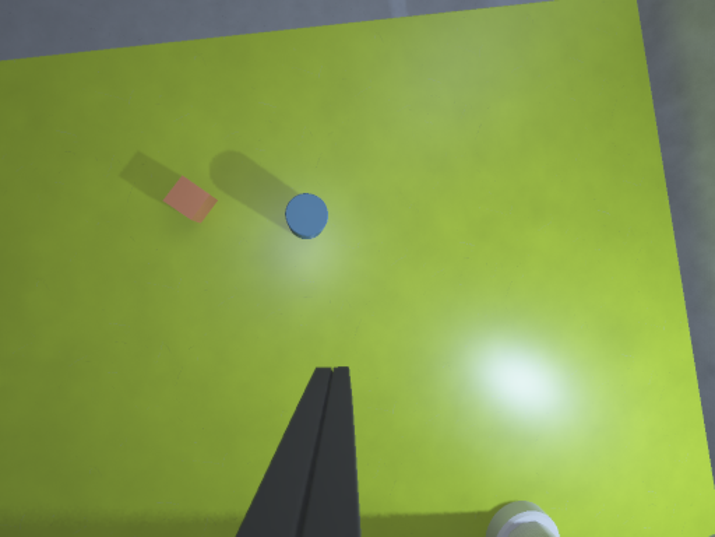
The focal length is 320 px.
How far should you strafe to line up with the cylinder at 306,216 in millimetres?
Left: 41 mm.
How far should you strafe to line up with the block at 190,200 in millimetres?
Left: 152 mm.
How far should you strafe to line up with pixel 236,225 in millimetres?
Left: 122 mm.
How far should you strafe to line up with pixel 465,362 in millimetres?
Right: 138 mm.
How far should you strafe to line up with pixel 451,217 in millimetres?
Right: 118 mm.
